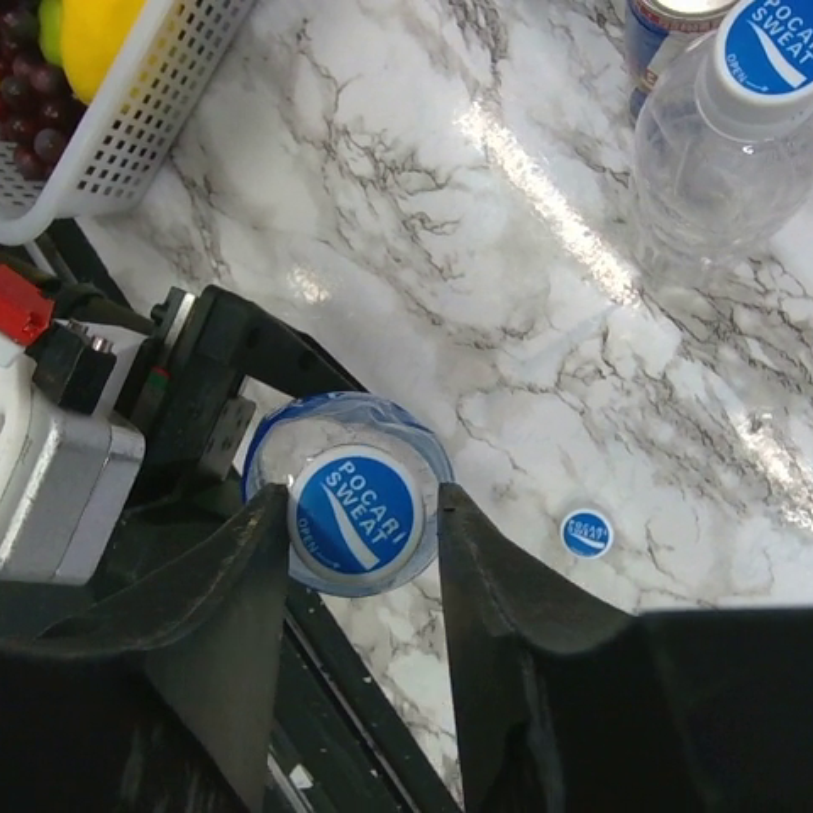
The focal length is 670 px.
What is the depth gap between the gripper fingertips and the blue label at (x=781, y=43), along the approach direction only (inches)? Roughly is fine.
about 3 in

